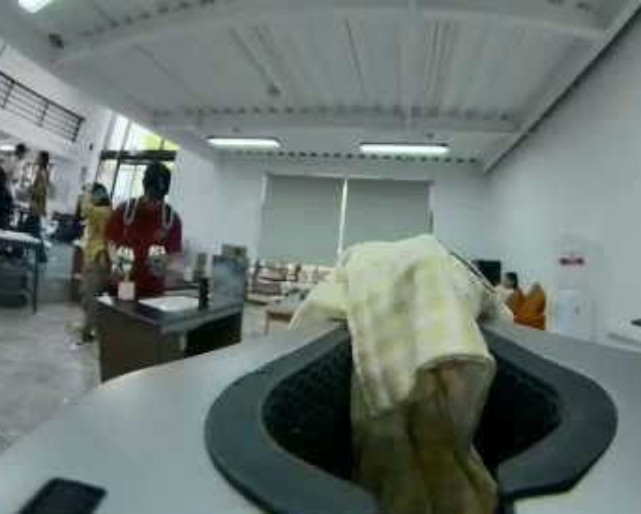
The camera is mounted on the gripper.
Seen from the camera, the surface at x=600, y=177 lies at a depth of 1.457 m.
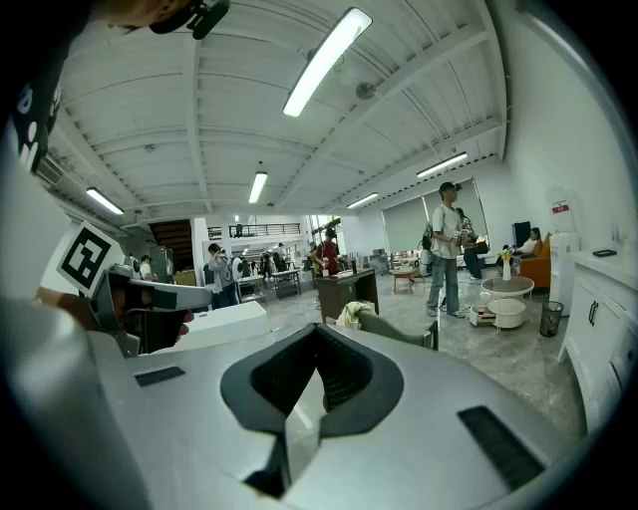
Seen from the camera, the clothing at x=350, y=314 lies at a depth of 0.613 m.
